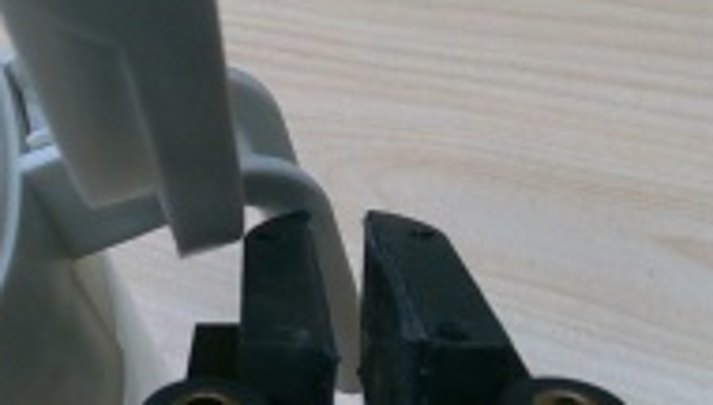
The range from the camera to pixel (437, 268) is 9.1 centimetres.
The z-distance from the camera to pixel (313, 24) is 26.0 centimetres.
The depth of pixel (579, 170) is 21.3 centimetres.
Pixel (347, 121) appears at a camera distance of 23.1 centimetres.
